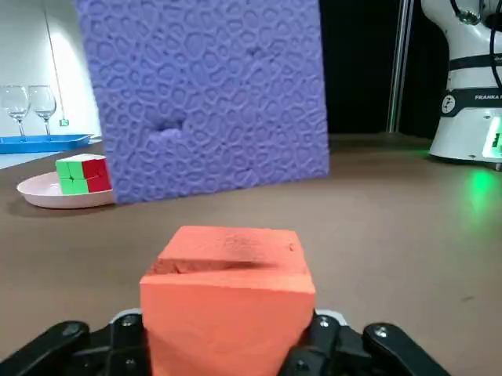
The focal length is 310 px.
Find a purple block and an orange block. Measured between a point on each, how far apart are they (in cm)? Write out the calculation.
Purple block: at (208, 85), depth ≈ 8.1 cm
Orange block: at (229, 293), depth ≈ 9.9 cm
Offset across the image ≈ 6.2 cm
Depth offset = 9.9 - 8.1 = 1.8 cm
Distance = √(offset across the image² + depth offset²) = √(6.2² + 1.8²) = 6.5 cm
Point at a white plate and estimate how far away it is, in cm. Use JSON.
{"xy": [39, 186], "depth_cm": 43.4}
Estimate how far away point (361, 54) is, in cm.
120.0
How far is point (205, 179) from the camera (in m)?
0.087
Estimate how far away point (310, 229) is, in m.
0.313
